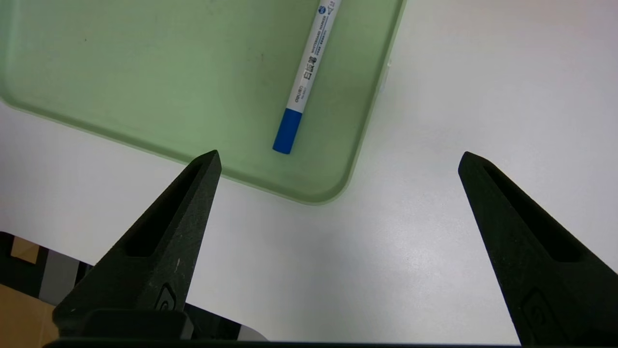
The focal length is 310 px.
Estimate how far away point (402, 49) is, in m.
0.266
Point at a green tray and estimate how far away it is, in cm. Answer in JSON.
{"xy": [161, 74], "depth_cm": 30.0}
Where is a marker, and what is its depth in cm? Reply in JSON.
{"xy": [303, 78], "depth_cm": 26.4}
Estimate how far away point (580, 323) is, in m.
0.062
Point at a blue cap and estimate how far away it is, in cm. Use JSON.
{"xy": [290, 120], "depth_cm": 27.0}
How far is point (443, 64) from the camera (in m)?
0.262
